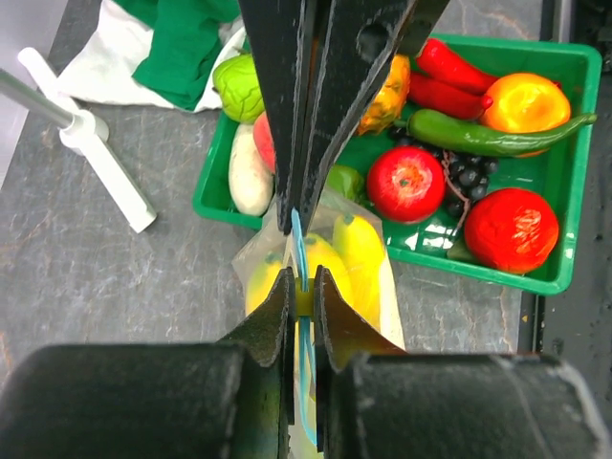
1. Which has the larger depth value, point column 338, row 229 or point column 24, row 298? Reply in plain English.
Point column 24, row 298 is the farther one.
2. What is the distance between the camera and point column 193, row 62? Reply in plain English.
Its depth is about 48 cm.
3. Work out how far point column 103, row 106 is from point column 235, row 222. Reply in plain English.
Around 32 cm.
4. Distance of point column 103, row 106 from the lens? Reply in plain English.
Maybe 54 cm.
5. How much is the distance from point column 338, row 229 to point column 430, row 77? Reply in plain English.
Just about 26 cm.
6. Measure the straight-line distance from point column 193, row 62 to point column 24, row 298. Reply in plain English.
Roughly 38 cm in a straight line.
